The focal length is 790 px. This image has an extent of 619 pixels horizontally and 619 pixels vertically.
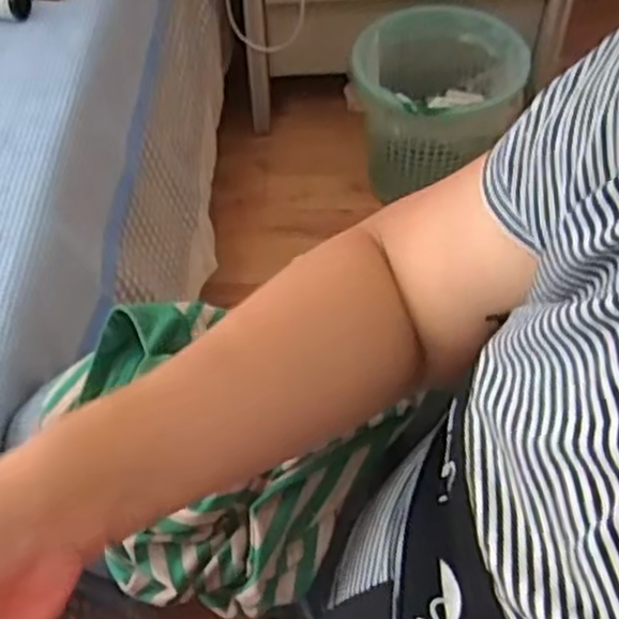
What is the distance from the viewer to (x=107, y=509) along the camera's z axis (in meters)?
0.314

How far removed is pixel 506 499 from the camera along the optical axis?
298 millimetres

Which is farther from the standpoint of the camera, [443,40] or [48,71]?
[443,40]

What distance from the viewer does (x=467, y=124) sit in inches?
47.81

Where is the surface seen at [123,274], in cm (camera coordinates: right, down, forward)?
(-19.2, -3.6, 81.2)

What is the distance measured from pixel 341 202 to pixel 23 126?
0.698 m

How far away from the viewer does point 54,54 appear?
0.793m

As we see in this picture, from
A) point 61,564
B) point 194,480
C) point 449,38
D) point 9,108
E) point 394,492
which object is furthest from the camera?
point 449,38

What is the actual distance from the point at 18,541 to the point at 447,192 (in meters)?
0.257

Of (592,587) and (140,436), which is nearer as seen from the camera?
(592,587)

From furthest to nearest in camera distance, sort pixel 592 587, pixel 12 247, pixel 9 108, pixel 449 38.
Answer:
pixel 449 38
pixel 9 108
pixel 12 247
pixel 592 587

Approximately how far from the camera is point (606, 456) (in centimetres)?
27.3

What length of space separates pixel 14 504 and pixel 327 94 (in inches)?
47.76

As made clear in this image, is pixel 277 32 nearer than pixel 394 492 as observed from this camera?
No

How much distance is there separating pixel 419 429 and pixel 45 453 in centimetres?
27.3

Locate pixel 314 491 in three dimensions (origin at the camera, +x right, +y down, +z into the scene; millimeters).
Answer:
(3, 110, 473)

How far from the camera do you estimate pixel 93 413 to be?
33.1cm

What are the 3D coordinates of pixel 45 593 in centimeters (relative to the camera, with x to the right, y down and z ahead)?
(-10.4, 11.2, 29.9)

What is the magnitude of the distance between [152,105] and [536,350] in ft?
2.436

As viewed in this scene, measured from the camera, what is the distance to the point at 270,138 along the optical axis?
4.627 ft

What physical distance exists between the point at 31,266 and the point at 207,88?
0.633 m

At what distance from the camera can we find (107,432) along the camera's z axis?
325 millimetres

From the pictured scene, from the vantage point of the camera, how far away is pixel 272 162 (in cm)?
138.4
